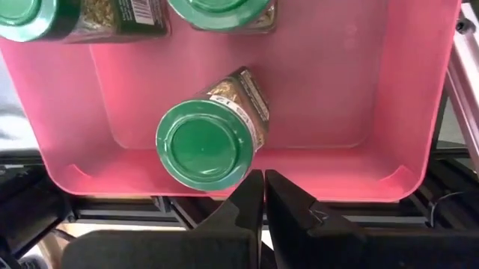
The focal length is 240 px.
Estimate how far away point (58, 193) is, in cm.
24.3
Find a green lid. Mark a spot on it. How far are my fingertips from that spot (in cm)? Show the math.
Where the fingertips would meet: pixel (264, 179), depth: about 11.0 cm
Green lid: pixel (215, 15), depth: about 8.9 cm
Forward = object depth - fingertip depth = 8.9 - 11.0 = -2.1 cm
Right of the fingertips: about -2.0 cm
Down from the fingertips: about -6.4 cm
Total distance = sqrt(forward^2 + right^2 + down^2) = sqrt((-2.1)^2 + (-2.0)^2 + (-6.4)^2) = 7.0 cm
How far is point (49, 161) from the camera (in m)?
0.182
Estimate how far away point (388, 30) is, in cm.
17.6
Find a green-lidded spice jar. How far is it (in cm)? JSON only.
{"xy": [212, 131], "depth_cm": 11.0}
